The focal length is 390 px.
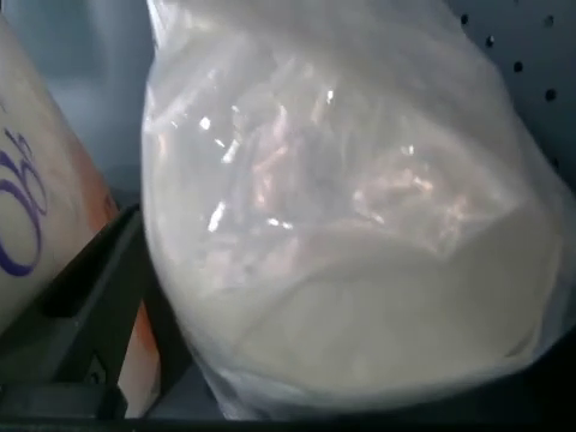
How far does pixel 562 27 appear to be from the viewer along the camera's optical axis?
0.191 meters

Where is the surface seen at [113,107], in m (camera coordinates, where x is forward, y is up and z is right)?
(0.297, 0.082, -0.132)

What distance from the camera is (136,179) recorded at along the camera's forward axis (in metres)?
0.258

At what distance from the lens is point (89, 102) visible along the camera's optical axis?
0.297m

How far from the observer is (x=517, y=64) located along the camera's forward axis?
0.695 ft

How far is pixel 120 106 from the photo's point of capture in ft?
0.979

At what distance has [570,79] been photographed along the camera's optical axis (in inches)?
7.47

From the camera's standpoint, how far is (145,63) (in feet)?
1.089

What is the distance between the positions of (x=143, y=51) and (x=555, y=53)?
0.993 ft

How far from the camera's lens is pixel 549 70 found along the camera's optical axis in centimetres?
19.6

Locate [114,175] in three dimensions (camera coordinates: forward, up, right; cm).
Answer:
(26.0, 2.7, -11.5)

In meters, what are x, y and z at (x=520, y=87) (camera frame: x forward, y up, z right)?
(0.209, 0.068, 0.123)

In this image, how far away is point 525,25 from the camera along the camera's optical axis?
0.672 ft
